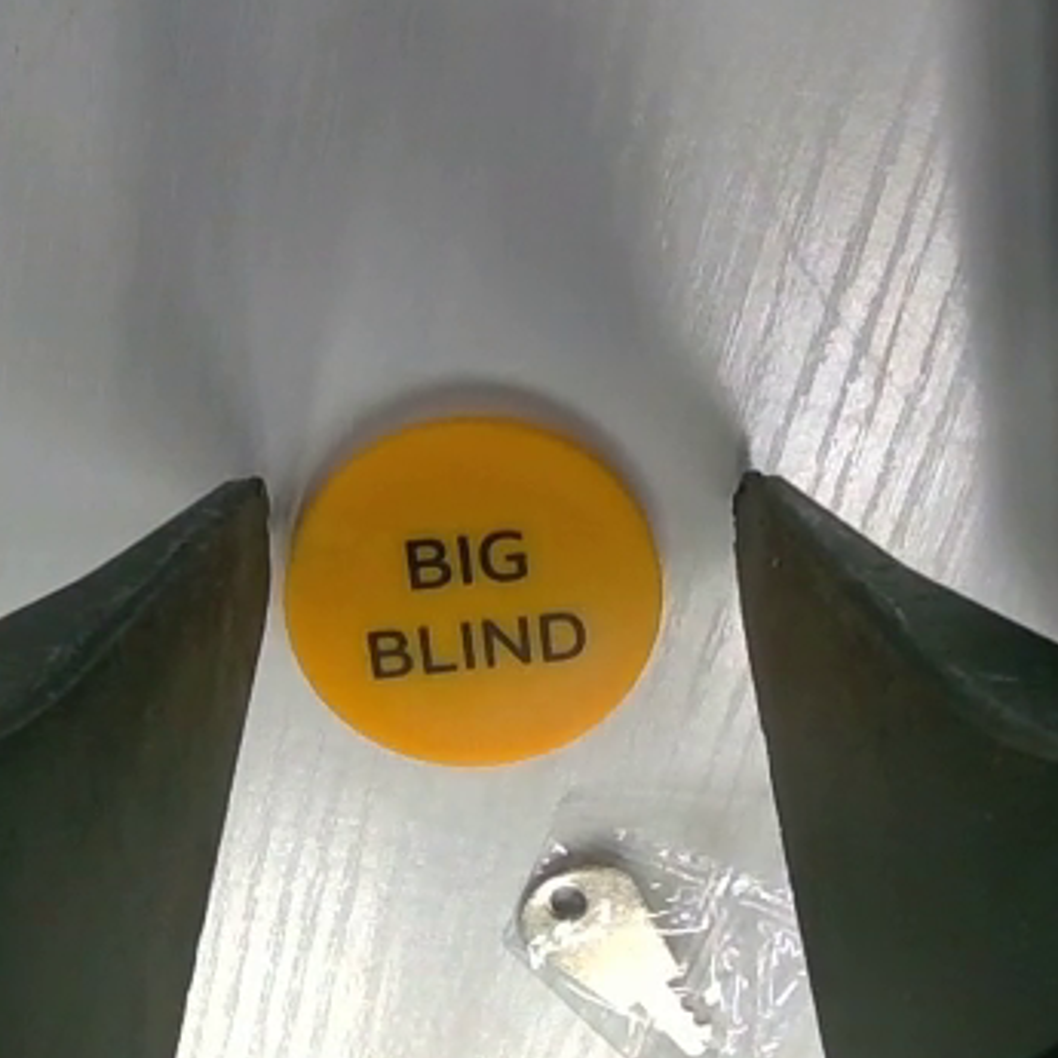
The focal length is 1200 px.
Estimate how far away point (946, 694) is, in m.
0.082
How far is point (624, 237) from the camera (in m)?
0.143
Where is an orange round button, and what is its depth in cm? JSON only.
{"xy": [476, 578], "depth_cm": 15.2}
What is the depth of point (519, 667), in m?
0.155
